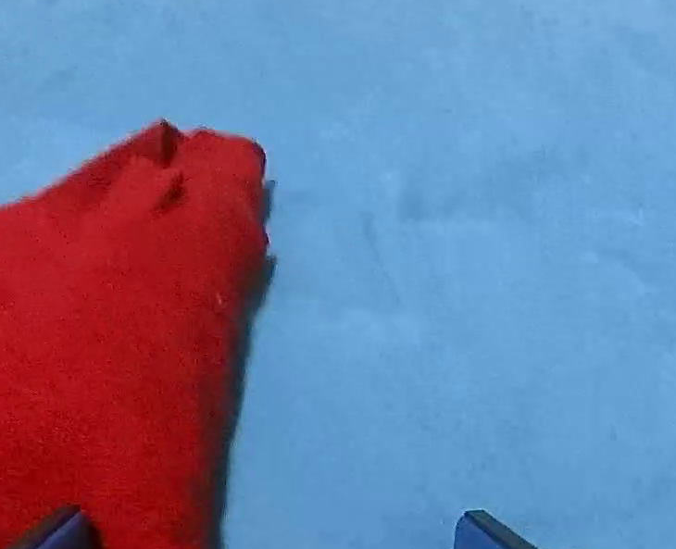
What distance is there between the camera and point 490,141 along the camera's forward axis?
275 millimetres

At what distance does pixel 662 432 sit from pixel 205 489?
11.1cm

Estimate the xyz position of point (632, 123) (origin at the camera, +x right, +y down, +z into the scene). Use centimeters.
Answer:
(12.9, -6.9, 27.8)

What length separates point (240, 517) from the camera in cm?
14.3

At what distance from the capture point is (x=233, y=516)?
0.143 meters

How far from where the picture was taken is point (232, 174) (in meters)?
0.221

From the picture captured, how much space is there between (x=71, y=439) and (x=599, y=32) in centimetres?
35.2

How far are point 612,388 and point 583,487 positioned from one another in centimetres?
3.3

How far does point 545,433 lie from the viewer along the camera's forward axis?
0.158m

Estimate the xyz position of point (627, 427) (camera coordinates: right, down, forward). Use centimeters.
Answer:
(7.3, 3.6, 15.7)

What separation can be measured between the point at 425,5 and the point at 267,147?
197mm

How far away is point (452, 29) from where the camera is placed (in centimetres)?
37.9

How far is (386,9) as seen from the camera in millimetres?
417

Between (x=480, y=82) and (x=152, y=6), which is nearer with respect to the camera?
(x=480, y=82)

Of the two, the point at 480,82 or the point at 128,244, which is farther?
the point at 480,82

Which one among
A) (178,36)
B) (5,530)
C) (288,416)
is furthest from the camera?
(178,36)

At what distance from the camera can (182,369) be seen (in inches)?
6.16

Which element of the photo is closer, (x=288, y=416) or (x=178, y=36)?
(x=288, y=416)

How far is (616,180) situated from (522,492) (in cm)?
14.5

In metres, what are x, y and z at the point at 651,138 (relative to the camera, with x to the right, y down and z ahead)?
(0.133, -0.061, 0.268)

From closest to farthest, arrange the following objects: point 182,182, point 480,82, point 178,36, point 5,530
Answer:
point 5,530
point 182,182
point 480,82
point 178,36

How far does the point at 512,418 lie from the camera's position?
0.536ft

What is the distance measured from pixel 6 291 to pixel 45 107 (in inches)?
8.97
